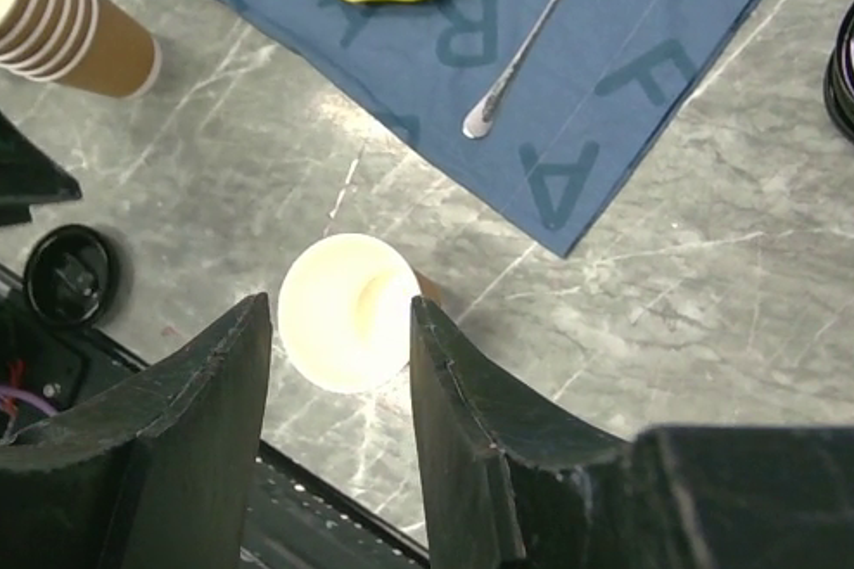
**How much farther forward along the gripper's axis is the tan paper cup seen at column 350, row 289 than the fingertips? I need it in m. A rough figure will do.**
about 0.15 metres

